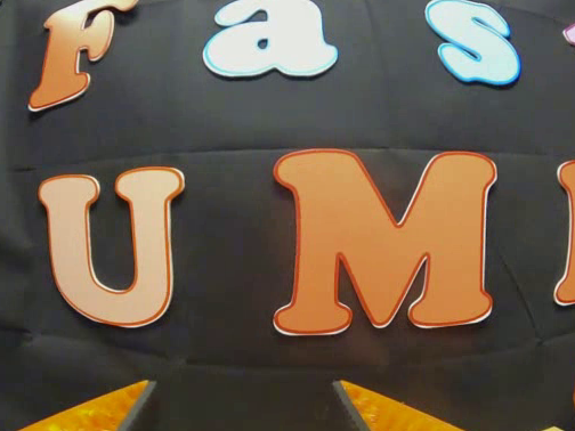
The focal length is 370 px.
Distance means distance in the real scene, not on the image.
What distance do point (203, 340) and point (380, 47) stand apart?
643mm

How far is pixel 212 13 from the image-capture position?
595mm

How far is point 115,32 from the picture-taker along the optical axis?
0.612m

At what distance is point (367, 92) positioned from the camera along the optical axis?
559mm

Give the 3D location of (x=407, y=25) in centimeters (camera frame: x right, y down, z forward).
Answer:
(22.9, -38.5, 55.3)

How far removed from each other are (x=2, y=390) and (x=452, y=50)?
118.5 cm

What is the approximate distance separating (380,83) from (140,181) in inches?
17.46

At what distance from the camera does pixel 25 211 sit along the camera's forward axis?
1.968 ft

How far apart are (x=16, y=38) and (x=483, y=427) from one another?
1448 millimetres

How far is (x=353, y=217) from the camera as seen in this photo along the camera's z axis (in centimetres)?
54.0

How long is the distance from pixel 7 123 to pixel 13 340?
21.12 inches

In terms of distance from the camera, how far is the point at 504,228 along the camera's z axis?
513 millimetres

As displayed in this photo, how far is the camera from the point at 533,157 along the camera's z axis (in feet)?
1.670

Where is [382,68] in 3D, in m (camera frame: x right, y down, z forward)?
(0.167, -0.279, 0.559)

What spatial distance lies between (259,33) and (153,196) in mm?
380

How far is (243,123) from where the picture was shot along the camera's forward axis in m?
0.567

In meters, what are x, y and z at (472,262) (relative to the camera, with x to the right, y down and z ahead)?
(0.299, 0.083, 0.527)

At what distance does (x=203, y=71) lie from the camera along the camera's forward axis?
1.911 ft
